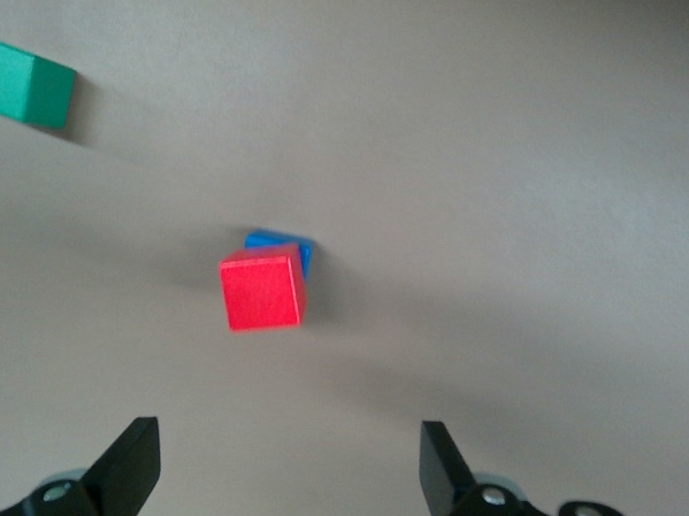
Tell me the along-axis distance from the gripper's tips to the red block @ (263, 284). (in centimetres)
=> 13.8 cm.
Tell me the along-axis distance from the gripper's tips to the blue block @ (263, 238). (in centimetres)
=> 19.2 cm.
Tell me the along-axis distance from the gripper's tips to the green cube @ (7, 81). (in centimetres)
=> 17.8 cm.
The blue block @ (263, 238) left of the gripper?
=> Yep.
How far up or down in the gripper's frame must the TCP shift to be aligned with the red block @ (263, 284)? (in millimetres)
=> Up by 34 mm.
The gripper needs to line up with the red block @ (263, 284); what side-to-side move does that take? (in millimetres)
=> Left by 28 mm.
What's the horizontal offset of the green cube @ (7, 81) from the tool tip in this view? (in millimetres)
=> Left by 216 mm.
